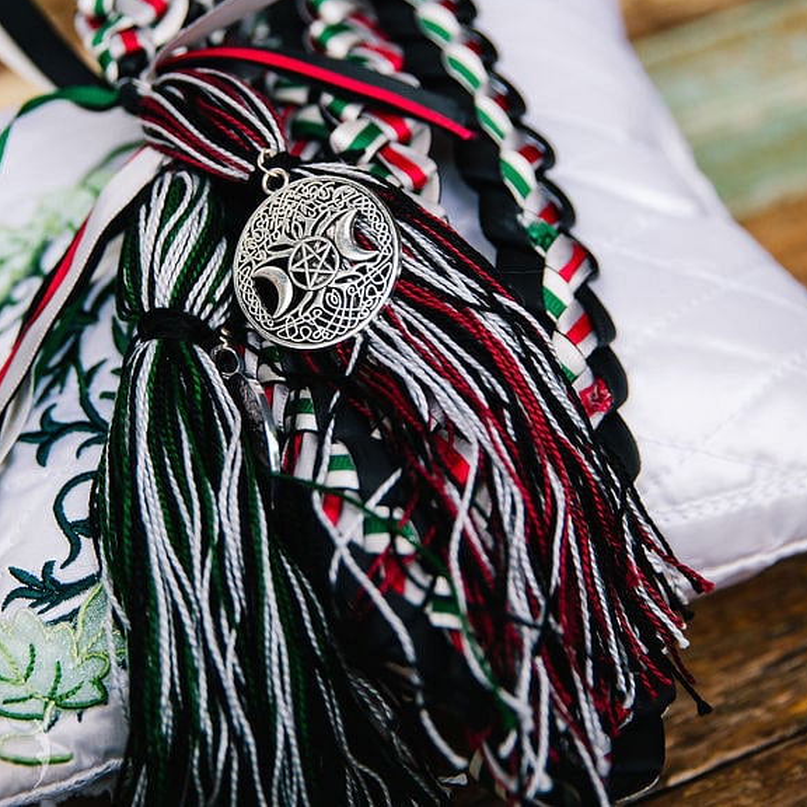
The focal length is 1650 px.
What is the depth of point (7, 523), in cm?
29.5
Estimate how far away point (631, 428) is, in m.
0.291
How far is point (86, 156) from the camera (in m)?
0.345
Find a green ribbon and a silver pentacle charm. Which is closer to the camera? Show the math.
Green ribbon: at (2, 142), depth ~ 31.4 cm
Silver pentacle charm: at (315, 262), depth ~ 27.2 cm
Comparison: 27.2 < 31.4
Answer: silver pentacle charm
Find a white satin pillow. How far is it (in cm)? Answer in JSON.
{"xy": [652, 230], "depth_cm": 31.7}
